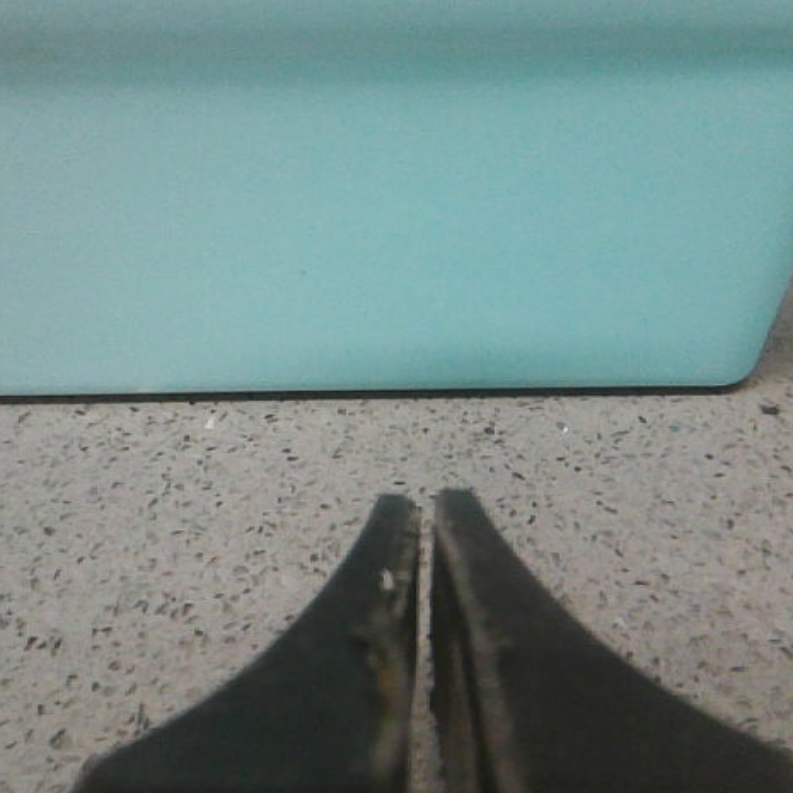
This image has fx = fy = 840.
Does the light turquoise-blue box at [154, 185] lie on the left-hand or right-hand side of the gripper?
Should be left.
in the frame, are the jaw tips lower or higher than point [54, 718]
The jaw tips are higher in the frame.
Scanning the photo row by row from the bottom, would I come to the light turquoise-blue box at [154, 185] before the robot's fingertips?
No.
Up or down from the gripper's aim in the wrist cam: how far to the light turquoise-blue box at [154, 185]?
43 mm up relative to the gripper axis.
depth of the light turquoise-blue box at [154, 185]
Around 176 mm.
